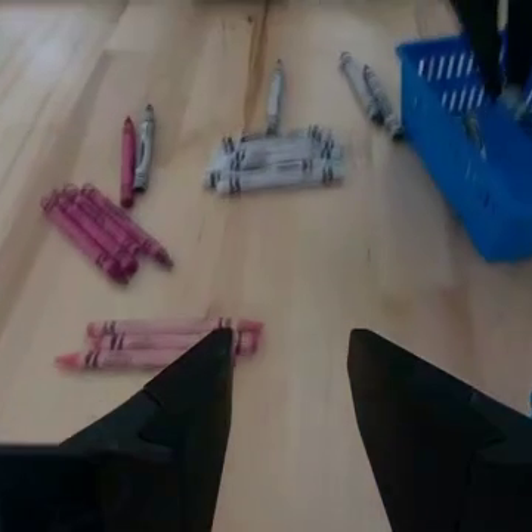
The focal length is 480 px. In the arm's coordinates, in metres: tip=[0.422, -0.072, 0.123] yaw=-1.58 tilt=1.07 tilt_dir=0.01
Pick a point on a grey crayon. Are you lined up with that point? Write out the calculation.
Grey crayon: pixel (145, 142)
Going straight down, the gripper lands at: (286, 505)
Offset right in the image ≈ -0.089 m
Offset up in the image ≈ 0.234 m
Image right, in the arm's axes = (cos(yaw), sin(yaw)) = (cos(-1.58), sin(-1.58)) = (-0.009, -1.000)
Image up, in the arm's axes = (-sin(yaw), cos(yaw)) = (1.000, -0.009)
Move = offset right * image right + offset up * image up = -0.089 * (-0.009, -1.000) + 0.234 * (1.000, -0.009) = (0.235, 0.087) m
New position = tip + move = (0.422, -0.072) + (0.235, 0.087) = (0.657, 0.015) m
Length of the move = sqrt(0.235^2 + 0.087^2) = 0.251 m
Lined up (within 0.02 m)? 0.251 >= 0.02, so no
